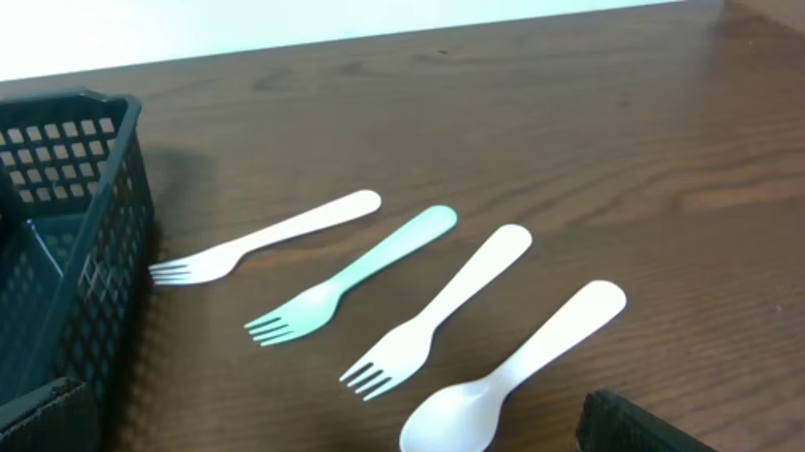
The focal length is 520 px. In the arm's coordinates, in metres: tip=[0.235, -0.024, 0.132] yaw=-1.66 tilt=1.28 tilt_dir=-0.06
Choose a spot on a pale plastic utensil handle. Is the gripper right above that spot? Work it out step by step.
Pale plastic utensil handle: at (508, 241)
Going straight down, the gripper lands: below the image
Gap right in the image: about 0.094 m
Gap up in the image: about 0.195 m
Image right, in the arm's axes = (cos(yaw), sin(yaw)) = (cos(-1.66), sin(-1.66)) = (-0.089, -0.996)
Image up, in the arm's axes = (-sin(yaw), cos(yaw)) = (0.996, -0.089)
Move = gap right * image right + gap up * image up = 0.094 * (-0.089, -0.996) + 0.195 * (0.996, -0.089) = (0.186, -0.111) m
Goal = tip + move = (0.235, -0.024) + (0.186, -0.111) = (0.421, -0.135) m
Distance to move = sqrt(0.186^2 + (-0.111)^2) = 0.217 m
Lined up (within 0.02 m)? 0.217 >= 0.02, so no
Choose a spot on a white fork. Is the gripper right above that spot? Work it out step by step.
White fork: at (395, 357)
Going straight down, the gripper lands: below the image
Gap right in the image: about 0.016 m
Gap up in the image: about 0.113 m
Image right, in the arm's axes = (cos(yaw), sin(yaw)) = (cos(-1.66), sin(-1.66)) = (-0.089, -0.996)
Image up, in the arm's axes = (-sin(yaw), cos(yaw)) = (0.996, -0.089)
Move = gap right * image right + gap up * image up = 0.016 * (-0.089, -0.996) + 0.113 * (0.996, -0.089) = (0.111, -0.026) m
Goal = tip + move = (0.235, -0.024) + (0.111, -0.026) = (0.346, -0.050) m
Distance to move = sqrt(0.111^2 + (-0.026)^2) = 0.114 m
Lined up (within 0.02 m)? 0.114 >= 0.02, so no
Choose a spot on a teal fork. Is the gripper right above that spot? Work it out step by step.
Teal fork: at (307, 311)
Going straight down, the gripper lands: below the image
Gap right in the image: about -0.031 m
Gap up in the image: about 0.146 m
Image right, in the arm's axes = (cos(yaw), sin(yaw)) = (cos(-1.66), sin(-1.66)) = (-0.089, -0.996)
Image up, in the arm's axes = (-sin(yaw), cos(yaw)) = (0.996, -0.089)
Move = gap right * image right + gap up * image up = -0.031 * (-0.089, -0.996) + 0.146 * (0.996, -0.089) = (0.148, 0.018) m
Goal = tip + move = (0.235, -0.024) + (0.148, 0.018) = (0.383, -0.006) m
Distance to move = sqrt(0.148^2 + 0.018^2) = 0.149 m
Lined up (within 0.02 m)? 0.149 >= 0.02, so no
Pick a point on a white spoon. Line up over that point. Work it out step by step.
White spoon: at (449, 430)
Going straight down, the gripper lands: below the image
Gap right in the image: about 0.037 m
Gap up in the image: about 0.071 m
Image right, in the arm's axes = (cos(yaw), sin(yaw)) = (cos(-1.66), sin(-1.66)) = (-0.089, -0.996)
Image up, in the arm's axes = (-sin(yaw), cos(yaw)) = (0.996, -0.089)
Move = gap right * image right + gap up * image up = 0.037 * (-0.089, -0.996) + 0.071 * (0.996, -0.089) = (0.067, -0.043) m
Goal = tip + move = (0.235, -0.024) + (0.067, -0.043) = (0.302, -0.067) m
Distance to move = sqrt(0.067^2 + (-0.043)^2) = 0.080 m
Lined up already (within 0.02 m)? 0.080 >= 0.02, so no
